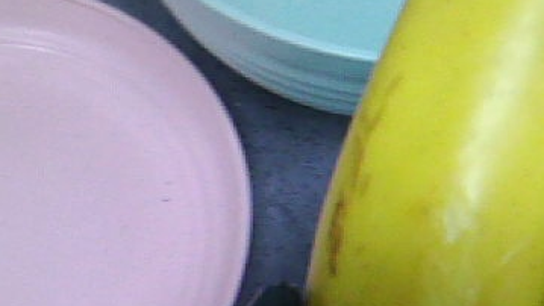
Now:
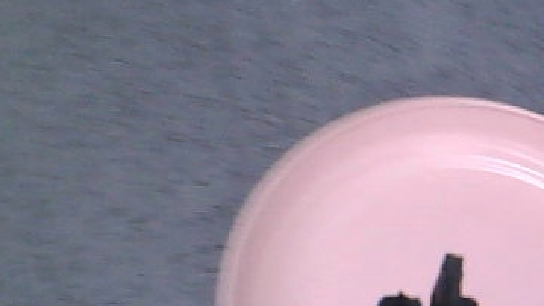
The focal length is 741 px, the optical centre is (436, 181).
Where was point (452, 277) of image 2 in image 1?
on the gripper
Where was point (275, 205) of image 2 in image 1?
out of view
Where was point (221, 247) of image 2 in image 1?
out of view
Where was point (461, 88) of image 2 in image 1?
out of view
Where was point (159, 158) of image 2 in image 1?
out of view
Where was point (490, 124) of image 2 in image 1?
out of view
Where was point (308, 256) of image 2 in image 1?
out of view
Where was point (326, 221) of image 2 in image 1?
out of view
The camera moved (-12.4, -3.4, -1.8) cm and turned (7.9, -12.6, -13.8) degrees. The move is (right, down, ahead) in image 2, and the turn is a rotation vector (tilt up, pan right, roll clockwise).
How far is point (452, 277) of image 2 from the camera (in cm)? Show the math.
Match in image 1: it moves with the camera, so can't triangulate
Depth: about 12.1 cm
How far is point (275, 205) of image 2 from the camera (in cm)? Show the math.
Match in image 1: out of view, so can't triangulate
Depth: about 31.5 cm
